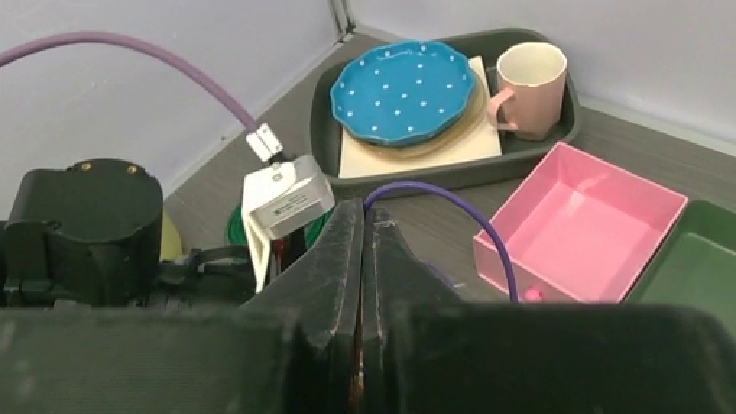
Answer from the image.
In the image, should the blue dotted plate at 402,93 move up or down to reach the pink box at 582,226?
(a) down (b) up
a
Pick the blue dotted plate at 402,93 as your reference: is the pink box at 582,226 to the left or to the right in the frame?
(a) left (b) right
b
So the gripper opens to 37 centimetres. Is the blue dotted plate at 402,93 too wide for it?
(a) Yes (b) No
b
